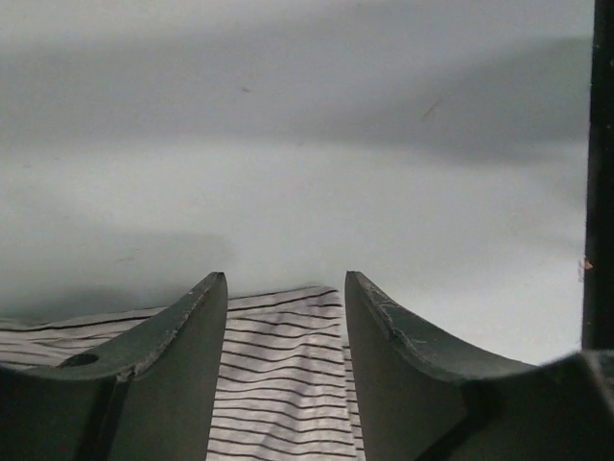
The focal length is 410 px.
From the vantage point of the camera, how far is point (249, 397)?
0.208 metres

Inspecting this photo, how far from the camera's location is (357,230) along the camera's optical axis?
0.688 ft

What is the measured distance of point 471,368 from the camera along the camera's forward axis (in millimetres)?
67

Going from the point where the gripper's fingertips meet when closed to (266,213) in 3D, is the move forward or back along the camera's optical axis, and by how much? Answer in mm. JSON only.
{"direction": "forward", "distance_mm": 60}

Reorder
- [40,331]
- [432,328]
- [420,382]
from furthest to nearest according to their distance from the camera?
[40,331] → [432,328] → [420,382]

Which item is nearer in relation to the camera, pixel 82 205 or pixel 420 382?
pixel 420 382

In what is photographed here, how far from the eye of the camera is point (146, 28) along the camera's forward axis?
208 millimetres

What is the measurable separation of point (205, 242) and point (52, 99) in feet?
0.358

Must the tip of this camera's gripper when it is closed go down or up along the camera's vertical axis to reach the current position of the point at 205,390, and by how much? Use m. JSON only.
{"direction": "down", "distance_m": 0.024}

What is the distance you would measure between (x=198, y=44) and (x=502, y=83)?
15.5 cm

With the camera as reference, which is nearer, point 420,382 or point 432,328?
point 420,382

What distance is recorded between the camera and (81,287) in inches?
8.14

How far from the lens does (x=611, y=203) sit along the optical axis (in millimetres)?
214

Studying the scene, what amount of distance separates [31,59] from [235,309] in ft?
0.549

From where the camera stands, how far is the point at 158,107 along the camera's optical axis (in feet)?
0.681

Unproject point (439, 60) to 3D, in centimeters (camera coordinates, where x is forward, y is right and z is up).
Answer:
(21.1, 6.7, 8.5)

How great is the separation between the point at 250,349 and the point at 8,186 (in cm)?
15.1

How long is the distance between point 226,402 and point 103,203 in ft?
0.394

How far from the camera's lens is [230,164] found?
208mm

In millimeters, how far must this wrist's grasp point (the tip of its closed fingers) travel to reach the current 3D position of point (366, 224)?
75

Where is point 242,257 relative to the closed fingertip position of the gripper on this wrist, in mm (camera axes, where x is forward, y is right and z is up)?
(60, -25, 5)

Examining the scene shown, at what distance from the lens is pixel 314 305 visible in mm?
209

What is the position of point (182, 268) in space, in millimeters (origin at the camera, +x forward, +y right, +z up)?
(208, -63, -19)

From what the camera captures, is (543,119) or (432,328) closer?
(432,328)

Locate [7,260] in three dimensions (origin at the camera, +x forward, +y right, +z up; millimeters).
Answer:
(206, -156, -16)

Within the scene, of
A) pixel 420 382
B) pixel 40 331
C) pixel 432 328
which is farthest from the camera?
pixel 40 331
